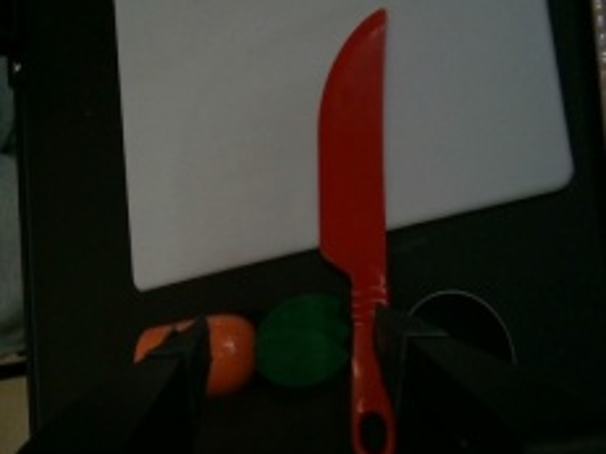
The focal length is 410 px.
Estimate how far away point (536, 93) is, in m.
0.213
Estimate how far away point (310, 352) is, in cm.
23.3
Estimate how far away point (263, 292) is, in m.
0.258
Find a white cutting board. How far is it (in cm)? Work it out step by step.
Pixel: (224, 64)
Edge pixels: (125, 118), (557, 89)
Size in pixels = √((557 − 125)² + (118 − 89)²) = 433 px
Physical size ≈ 26.8 cm
Distance = focal length × physical size / size in pixels = 410 × 26.8 / 433 = 25.4 cm
